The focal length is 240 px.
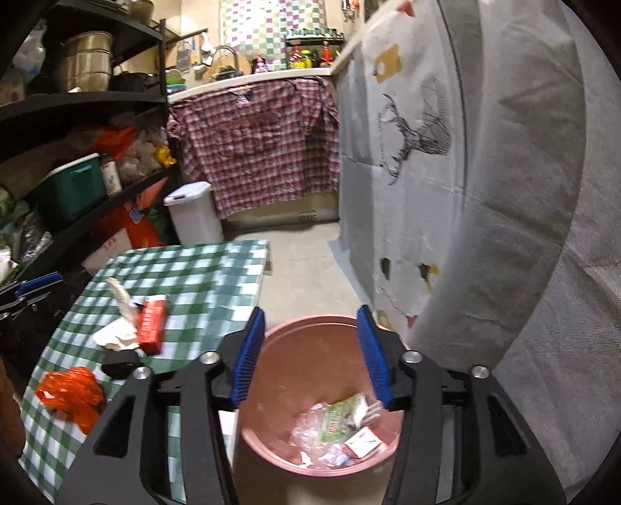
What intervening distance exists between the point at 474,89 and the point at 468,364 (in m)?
0.33

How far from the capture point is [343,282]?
34.92 inches

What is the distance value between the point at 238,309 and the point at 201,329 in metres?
0.07

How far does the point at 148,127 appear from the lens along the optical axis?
0.87 m

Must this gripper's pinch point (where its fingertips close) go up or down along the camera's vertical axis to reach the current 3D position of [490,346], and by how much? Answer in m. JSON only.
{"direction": "down", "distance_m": 0.066}

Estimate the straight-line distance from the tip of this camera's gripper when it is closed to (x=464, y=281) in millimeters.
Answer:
180

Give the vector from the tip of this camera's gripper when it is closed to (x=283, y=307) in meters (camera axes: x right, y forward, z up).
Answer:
(-0.093, 0.679, -0.146)

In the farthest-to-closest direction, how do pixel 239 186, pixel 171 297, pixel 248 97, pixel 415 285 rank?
1. pixel 239 186
2. pixel 248 97
3. pixel 415 285
4. pixel 171 297

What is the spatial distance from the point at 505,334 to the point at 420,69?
1.198ft

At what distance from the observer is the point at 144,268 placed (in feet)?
1.53

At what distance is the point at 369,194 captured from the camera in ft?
1.97

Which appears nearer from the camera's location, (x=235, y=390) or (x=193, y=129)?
(x=235, y=390)

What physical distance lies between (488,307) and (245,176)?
3.656 feet

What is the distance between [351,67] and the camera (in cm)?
53.1

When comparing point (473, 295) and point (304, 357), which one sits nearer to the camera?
point (473, 295)

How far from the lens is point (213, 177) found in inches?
40.75

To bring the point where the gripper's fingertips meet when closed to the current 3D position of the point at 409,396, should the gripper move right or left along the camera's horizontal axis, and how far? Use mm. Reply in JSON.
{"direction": "right", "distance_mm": 30}

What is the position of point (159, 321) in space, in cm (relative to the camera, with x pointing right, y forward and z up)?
(-22.8, 29.7, -10.1)

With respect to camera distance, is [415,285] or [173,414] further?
[415,285]

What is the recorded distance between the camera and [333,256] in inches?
41.17

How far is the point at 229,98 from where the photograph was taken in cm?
88.5

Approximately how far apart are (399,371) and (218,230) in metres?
1.18

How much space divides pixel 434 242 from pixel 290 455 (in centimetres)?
48.4

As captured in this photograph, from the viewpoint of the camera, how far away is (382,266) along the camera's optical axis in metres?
0.57

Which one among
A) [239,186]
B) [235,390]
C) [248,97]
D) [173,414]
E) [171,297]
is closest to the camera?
[235,390]

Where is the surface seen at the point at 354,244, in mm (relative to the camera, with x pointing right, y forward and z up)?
(164, 879, 36)

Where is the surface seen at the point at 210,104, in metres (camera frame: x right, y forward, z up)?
(-0.471, 0.886, 0.706)
